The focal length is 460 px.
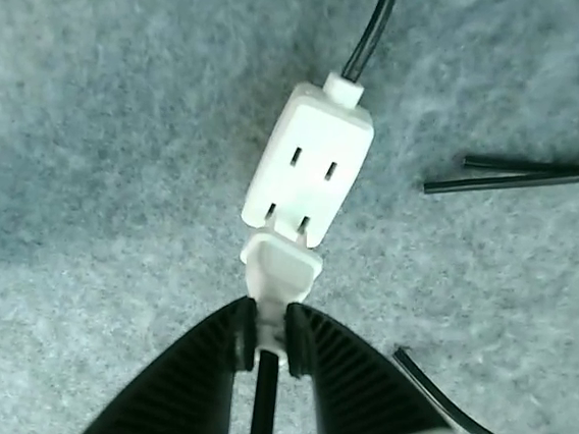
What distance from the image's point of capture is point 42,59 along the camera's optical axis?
157mm

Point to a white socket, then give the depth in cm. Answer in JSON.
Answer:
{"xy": [311, 168], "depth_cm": 13.5}

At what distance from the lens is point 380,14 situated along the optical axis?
5.55 inches

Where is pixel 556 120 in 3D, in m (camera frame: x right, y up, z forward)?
(0.090, 0.032, 0.152)

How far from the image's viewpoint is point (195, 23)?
149mm

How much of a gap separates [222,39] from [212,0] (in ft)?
0.04

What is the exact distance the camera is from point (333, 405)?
89mm

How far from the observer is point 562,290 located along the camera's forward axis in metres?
0.18

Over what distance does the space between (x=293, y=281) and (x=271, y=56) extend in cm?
7.4

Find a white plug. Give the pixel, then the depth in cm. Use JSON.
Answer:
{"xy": [279, 267], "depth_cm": 13.2}

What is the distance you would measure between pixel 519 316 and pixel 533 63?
0.10m

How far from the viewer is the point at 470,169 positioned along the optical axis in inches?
6.35

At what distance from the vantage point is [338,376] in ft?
0.31

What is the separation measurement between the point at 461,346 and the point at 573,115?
10.1 centimetres

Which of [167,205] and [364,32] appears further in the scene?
[167,205]

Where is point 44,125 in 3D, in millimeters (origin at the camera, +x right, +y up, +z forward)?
(-87, 32, 167)

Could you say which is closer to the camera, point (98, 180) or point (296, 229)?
point (296, 229)

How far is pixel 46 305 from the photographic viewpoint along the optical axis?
0.652 feet

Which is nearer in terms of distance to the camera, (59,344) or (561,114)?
(561,114)
